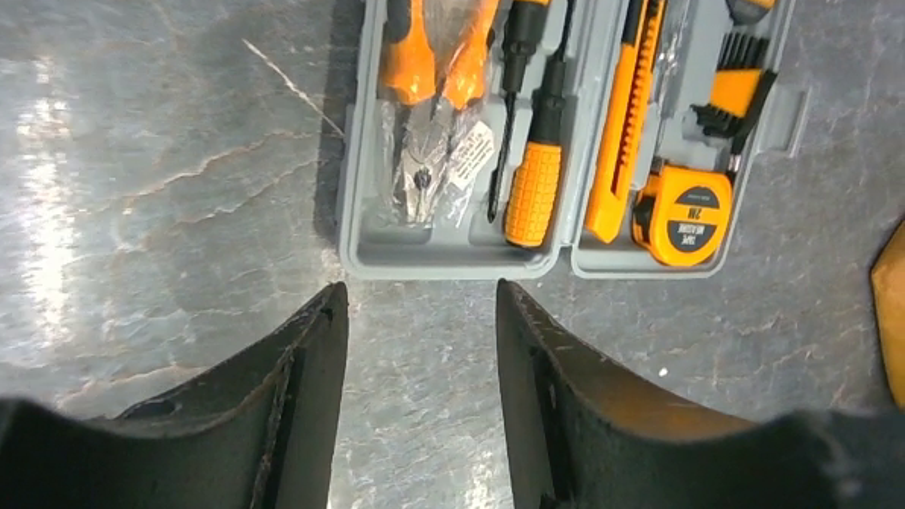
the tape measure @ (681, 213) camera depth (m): 0.340
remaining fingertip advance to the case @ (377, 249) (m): 0.096
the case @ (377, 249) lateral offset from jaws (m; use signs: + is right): -0.022
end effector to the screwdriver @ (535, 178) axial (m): 0.128
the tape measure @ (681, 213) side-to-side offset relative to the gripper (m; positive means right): +0.148
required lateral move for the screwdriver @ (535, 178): right
